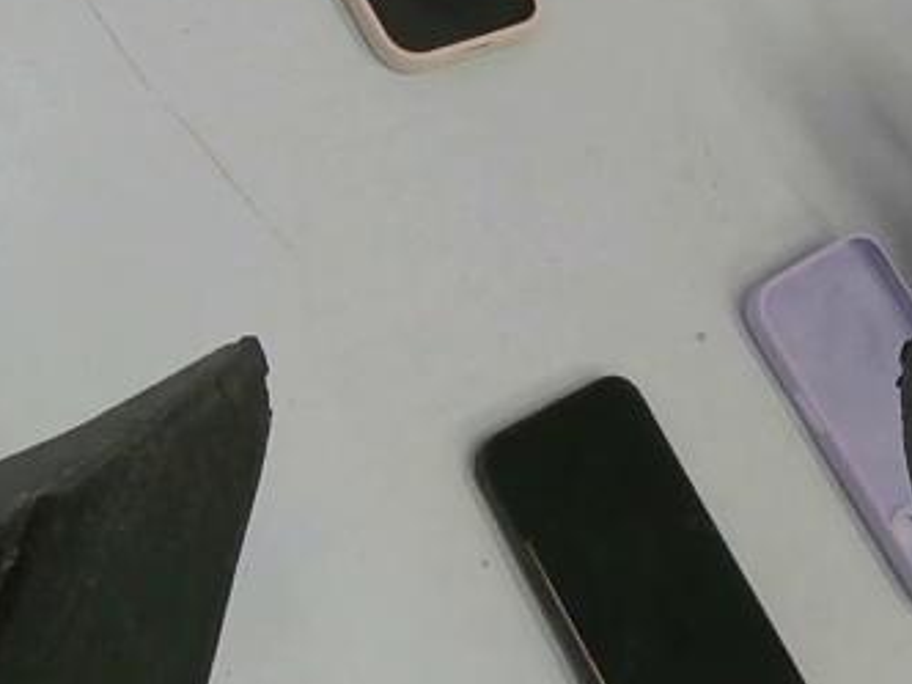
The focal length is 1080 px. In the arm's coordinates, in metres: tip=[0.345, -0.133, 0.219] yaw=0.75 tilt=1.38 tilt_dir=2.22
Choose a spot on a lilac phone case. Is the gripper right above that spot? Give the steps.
Lilac phone case: pixel (833, 320)
Spot straight below the gripper: (285, 586)
Error right in the image ≈ 0.217 m
Error up in the image ≈ 0.123 m
Image right, in the arm's axes = (cos(yaw), sin(yaw)) = (cos(0.75), sin(0.75)) = (0.732, 0.682)
Image up, in the arm's axes = (-sin(yaw), cos(yaw)) = (-0.682, 0.732)
Move = error right * image right + error up * image up = 0.217 * (0.732, 0.682) + 0.123 * (-0.682, 0.732) = (0.075, 0.238) m
Goal = tip + move = (0.345, -0.133) + (0.075, 0.238) = (0.420, 0.105) m
Distance to move = sqrt(0.075^2 + 0.238^2) = 0.250 m
Lined up (within 0.02 m)? 0.250 >= 0.02, so no
